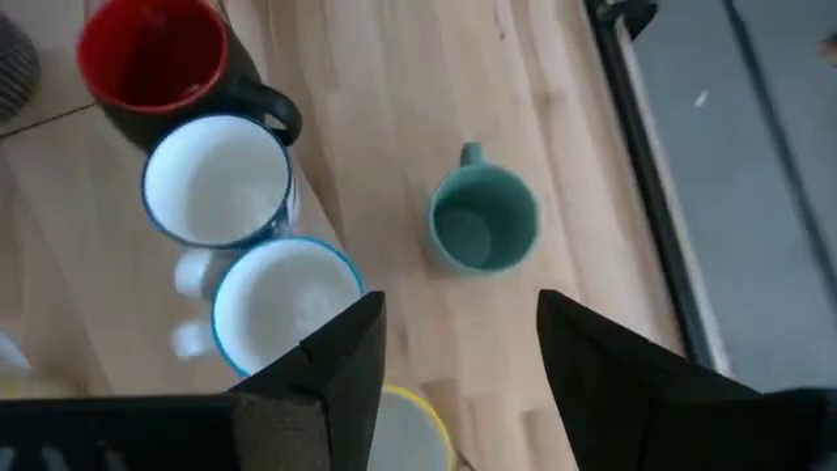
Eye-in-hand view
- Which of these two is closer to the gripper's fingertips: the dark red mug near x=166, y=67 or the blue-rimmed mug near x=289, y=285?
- The blue-rimmed mug.
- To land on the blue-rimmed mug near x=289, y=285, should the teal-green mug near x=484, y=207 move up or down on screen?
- Down.
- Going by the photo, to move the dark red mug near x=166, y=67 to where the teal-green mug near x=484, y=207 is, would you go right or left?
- Right.
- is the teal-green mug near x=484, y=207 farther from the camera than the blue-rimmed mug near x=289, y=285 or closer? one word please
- Farther.
